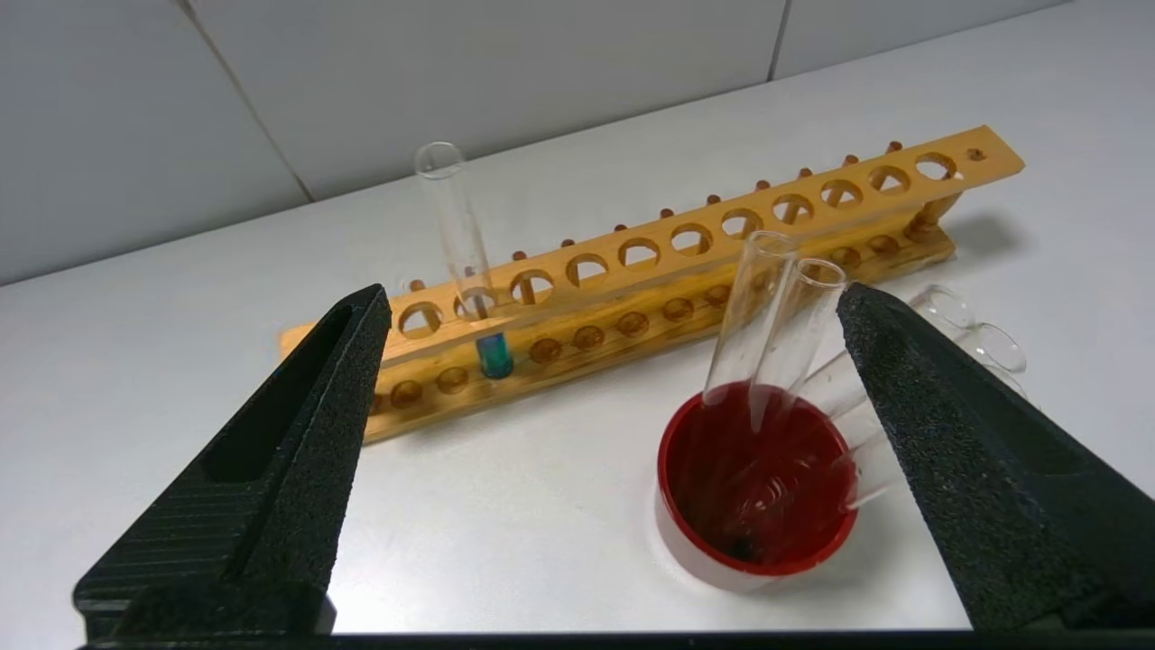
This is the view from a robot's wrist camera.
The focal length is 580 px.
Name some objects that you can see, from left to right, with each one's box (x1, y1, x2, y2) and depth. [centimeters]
1. wooden test tube rack: [365, 126, 1024, 442]; 37.4 cm
2. glass test tube: [414, 142, 513, 379]; 21.9 cm
3. red cup: [655, 389, 856, 591]; 26.5 cm
4. glass test tube: [703, 231, 799, 407]; 20.6 cm
5. glass test tube: [749, 258, 848, 435]; 20.6 cm

